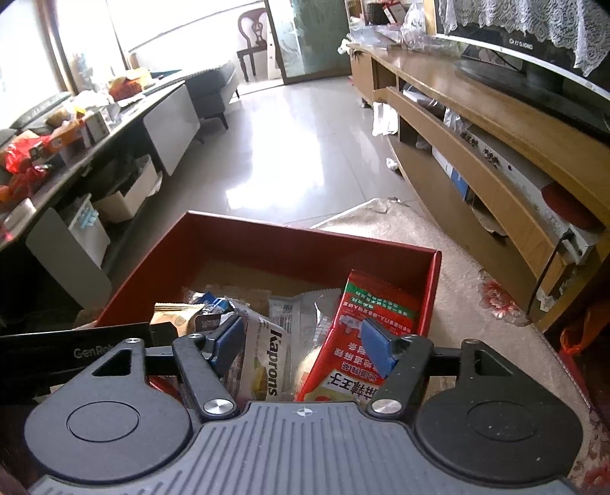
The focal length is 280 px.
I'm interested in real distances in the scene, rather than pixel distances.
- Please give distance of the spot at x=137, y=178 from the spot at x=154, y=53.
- Approx. 3065 millimetres.
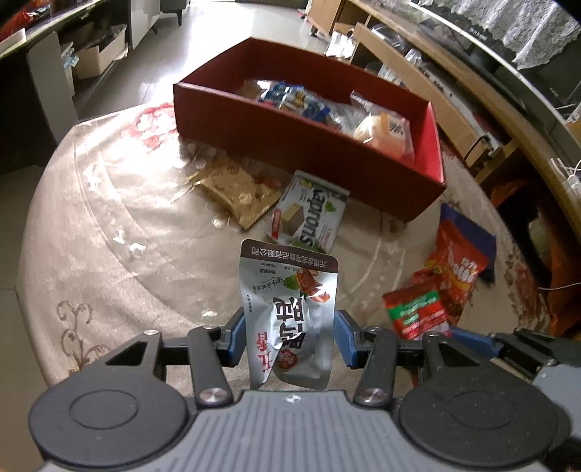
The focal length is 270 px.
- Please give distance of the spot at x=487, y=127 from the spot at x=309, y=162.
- Approx. 429 millimetres.
